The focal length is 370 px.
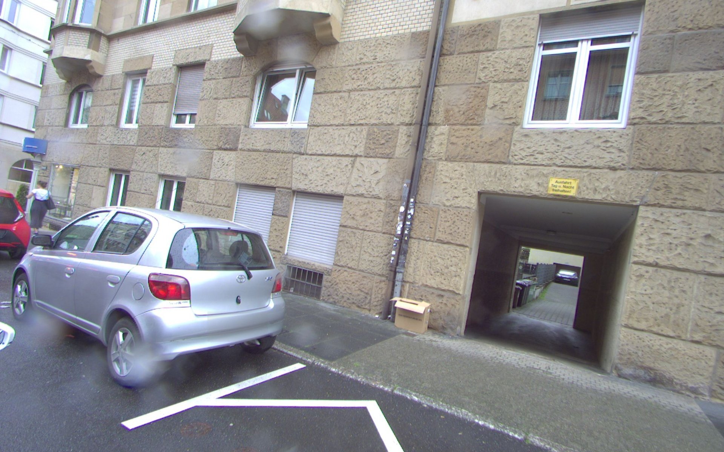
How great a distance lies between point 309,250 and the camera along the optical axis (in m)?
8.03

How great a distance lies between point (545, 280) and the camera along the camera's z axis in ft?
85.9

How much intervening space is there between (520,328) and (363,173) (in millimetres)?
6958

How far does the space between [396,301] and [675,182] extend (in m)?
4.22

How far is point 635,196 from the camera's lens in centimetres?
509

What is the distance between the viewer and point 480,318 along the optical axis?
10.4 meters

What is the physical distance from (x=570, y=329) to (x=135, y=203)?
1494 centimetres

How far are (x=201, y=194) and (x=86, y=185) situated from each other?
644cm

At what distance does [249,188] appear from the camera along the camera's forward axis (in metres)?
9.15

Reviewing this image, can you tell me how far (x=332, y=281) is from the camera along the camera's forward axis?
296 inches

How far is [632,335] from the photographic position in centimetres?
499

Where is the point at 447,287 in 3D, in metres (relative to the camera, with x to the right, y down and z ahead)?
(1.43, 0.83, 6.30)

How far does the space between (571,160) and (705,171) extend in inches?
60.2

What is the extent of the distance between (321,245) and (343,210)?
0.91 m

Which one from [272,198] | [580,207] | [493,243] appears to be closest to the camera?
[580,207]

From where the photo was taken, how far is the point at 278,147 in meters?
8.57

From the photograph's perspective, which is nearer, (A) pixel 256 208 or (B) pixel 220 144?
(A) pixel 256 208

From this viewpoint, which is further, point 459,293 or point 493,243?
point 493,243

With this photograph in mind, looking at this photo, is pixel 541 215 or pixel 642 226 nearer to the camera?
pixel 642 226

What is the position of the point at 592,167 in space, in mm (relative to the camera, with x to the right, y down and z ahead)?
(3314, -962, 5394)

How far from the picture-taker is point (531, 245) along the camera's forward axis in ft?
46.8

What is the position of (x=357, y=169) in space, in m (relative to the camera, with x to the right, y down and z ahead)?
(-0.13, -1.28, 7.44)

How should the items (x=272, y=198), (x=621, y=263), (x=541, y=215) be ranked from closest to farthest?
(x=621, y=263)
(x=541, y=215)
(x=272, y=198)
